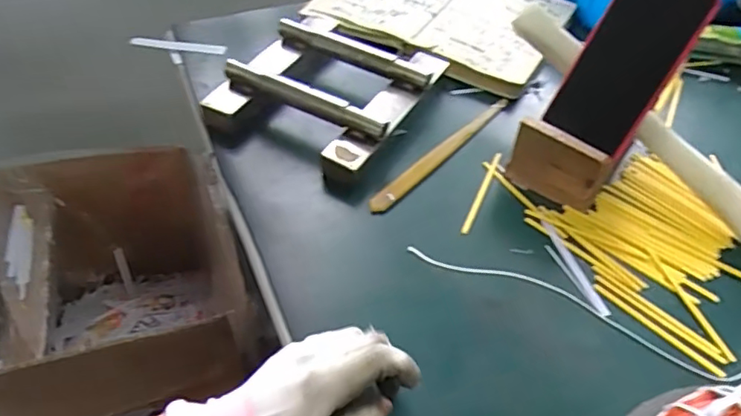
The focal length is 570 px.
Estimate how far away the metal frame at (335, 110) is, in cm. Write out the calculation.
Edge pixels: (201, 110), (447, 63)
Real size ≈ 25.9 cm
Apparent size = √((447 − 201)² + (110 − 63)²) = 250 px
Distance = focal length × real size / apparent size = 570 × 25.9 / 250 = 59.1 cm
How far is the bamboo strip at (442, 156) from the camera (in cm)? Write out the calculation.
Edge pixels: (370, 211), (506, 100)
Real size ≈ 17.3 cm
Apparent size = √((506 − 370)² + (211 − 100)²) = 176 px
Distance = focal length × real size / apparent size = 570 × 17.3 / 176 = 56.0 cm
